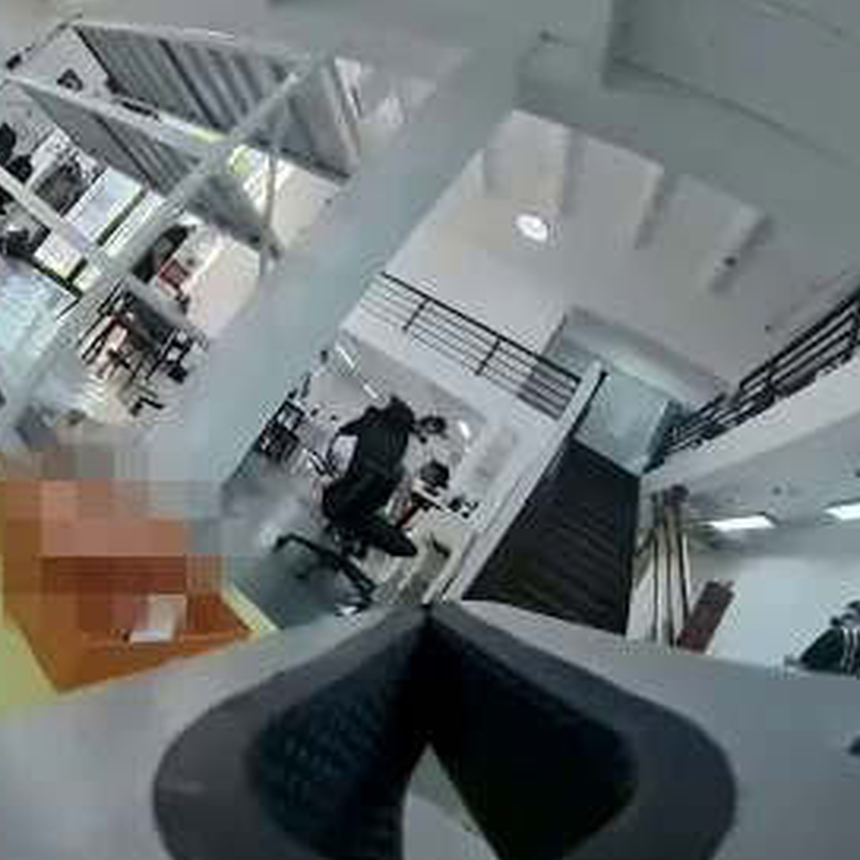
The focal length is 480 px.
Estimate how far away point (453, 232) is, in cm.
877.5
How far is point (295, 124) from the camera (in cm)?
176.0
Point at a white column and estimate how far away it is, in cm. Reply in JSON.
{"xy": [295, 311], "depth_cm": 153.7}
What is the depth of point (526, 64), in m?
1.88
